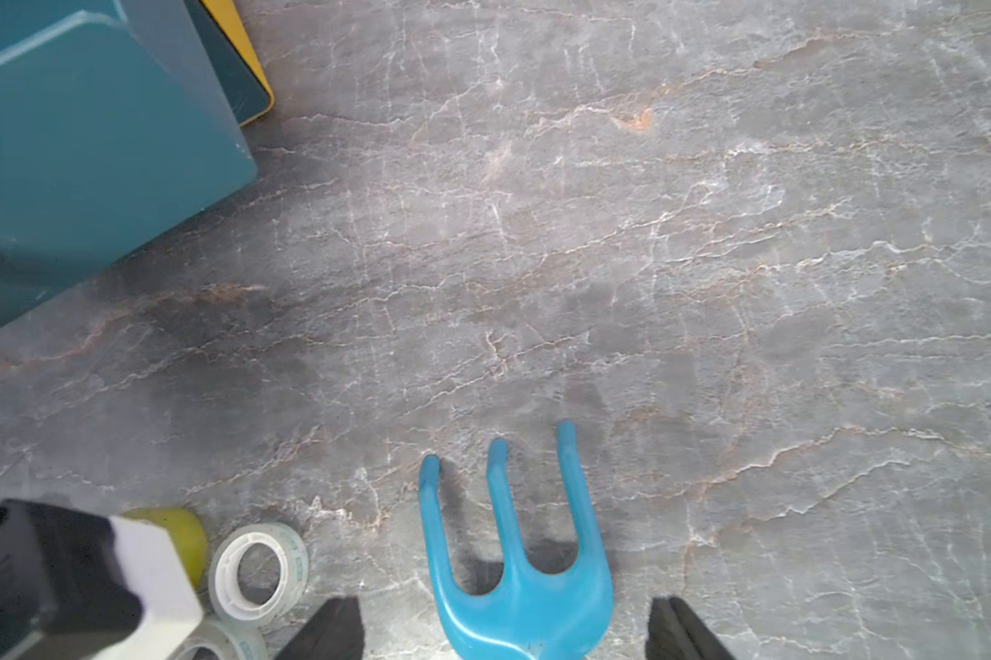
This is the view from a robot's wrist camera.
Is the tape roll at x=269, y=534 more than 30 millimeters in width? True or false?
true
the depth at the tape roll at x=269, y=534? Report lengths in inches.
8.5 inches
